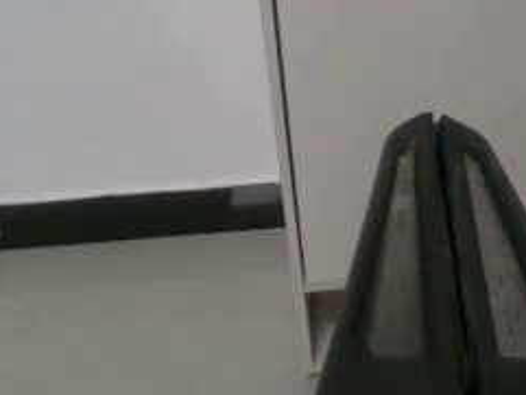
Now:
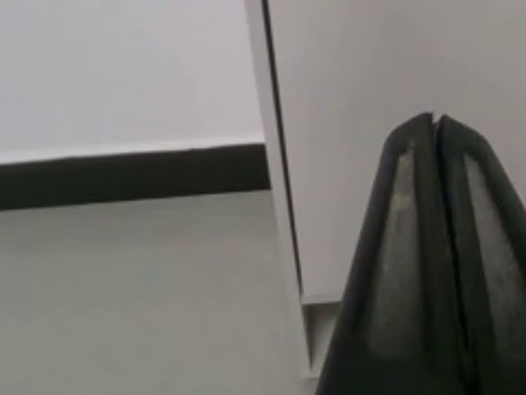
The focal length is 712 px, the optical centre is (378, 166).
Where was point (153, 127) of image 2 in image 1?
[180, 168]
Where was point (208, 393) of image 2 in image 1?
[226, 388]
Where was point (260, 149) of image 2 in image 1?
[270, 187]
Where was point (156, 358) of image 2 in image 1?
[180, 361]
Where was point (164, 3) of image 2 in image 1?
[194, 59]
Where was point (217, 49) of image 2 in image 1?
[235, 97]
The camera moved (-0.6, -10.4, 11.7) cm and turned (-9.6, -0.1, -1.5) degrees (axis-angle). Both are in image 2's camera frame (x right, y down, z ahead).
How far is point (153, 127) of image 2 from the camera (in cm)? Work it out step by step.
In image 1: (180, 168)
Lens distortion: small
Corrected for the turn = (180, 168) rotated by (9.6, 0.1, 1.5) degrees = (180, 42)
Shift in y = 42 - 127 = -85 px
Pixels from centre = 42 - 166 = -124 px
Depth = (focal length * move down - pixels from centre * move ahead) / shift = (712 * (-10.4) - (-124) * 11.7) / (-85) = (-7404.8 - (-1450.8)) / (-85) = -5954 / (-85) = 70.0 cm
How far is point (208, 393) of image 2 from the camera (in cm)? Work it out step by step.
In image 1: (226, 388)
Lens distortion: small
Corrected for the turn = (226, 388) rotated by (9.6, 0.1, 1.5) degrees = (229, 259)
Shift in y = 259 - 393 = -134 px
Pixels from centre = 259 - 166 = 93 px
Depth = (focal length * move down - pixels from centre * move ahead) / shift = (712 * (-10.4) - 93 * 11.7) / (-134) = (-7404.8 - 1088.1) / (-134) = -8492.9 / (-134) = 63.4 cm
